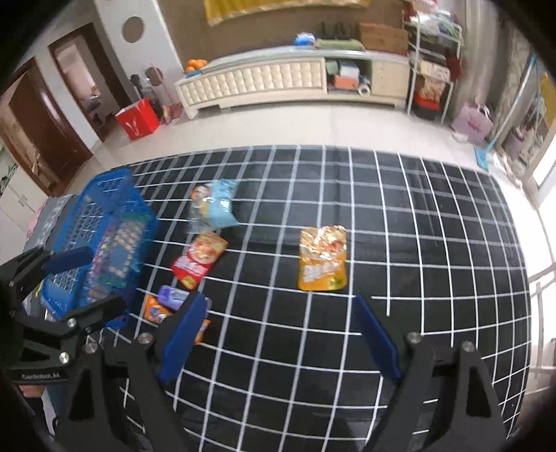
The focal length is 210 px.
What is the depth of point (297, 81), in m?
1.193
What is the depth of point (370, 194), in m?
0.322
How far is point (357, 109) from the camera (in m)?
1.217
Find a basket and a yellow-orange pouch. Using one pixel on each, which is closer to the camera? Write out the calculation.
Basket: pixel (101, 222), depth: about 21.4 cm
Yellow-orange pouch: pixel (323, 259), depth: about 27.8 cm
Depths: 21.4 < 27.8
Closer to the camera: basket
